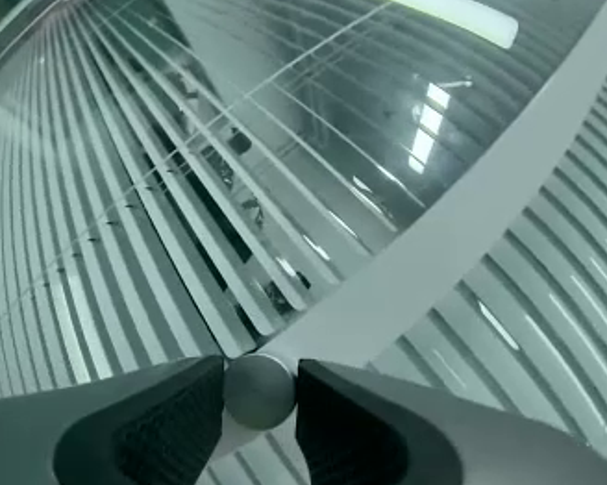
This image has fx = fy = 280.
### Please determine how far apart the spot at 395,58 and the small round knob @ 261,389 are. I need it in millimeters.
Estimated: 237 mm.

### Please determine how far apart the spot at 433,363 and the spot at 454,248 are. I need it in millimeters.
Estimated: 54 mm.

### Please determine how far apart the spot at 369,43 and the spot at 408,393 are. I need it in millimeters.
Estimated: 241 mm.

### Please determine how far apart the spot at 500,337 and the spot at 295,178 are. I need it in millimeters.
Estimated: 142 mm.

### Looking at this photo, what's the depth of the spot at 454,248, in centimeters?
Looks like 12.0 cm.

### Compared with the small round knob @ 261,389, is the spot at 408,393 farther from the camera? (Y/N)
N

